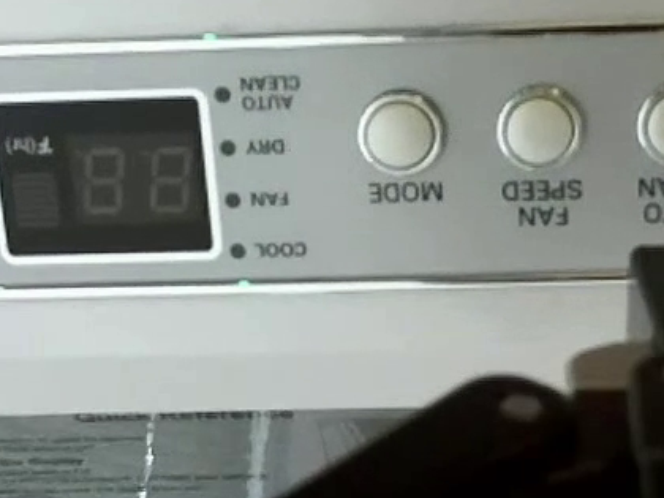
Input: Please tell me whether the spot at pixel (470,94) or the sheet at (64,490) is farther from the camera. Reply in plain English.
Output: The sheet at (64,490) is the more distant one.
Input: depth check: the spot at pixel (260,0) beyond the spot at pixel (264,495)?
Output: Nope.
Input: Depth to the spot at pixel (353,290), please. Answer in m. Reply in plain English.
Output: 0.23 metres, roughly.
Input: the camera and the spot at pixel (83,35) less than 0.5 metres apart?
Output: Yep.
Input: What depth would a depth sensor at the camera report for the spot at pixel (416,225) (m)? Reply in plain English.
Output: Roughly 0.22 metres.
